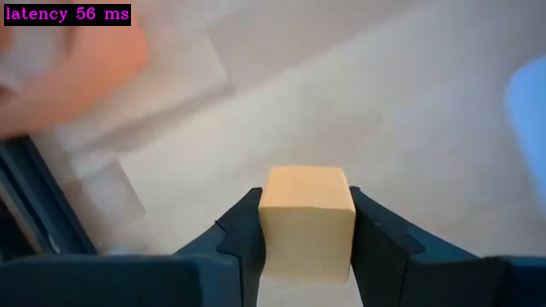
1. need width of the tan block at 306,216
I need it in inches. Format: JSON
{"result_in": 1.1}
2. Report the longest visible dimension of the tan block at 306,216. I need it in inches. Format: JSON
{"result_in": 1.5}
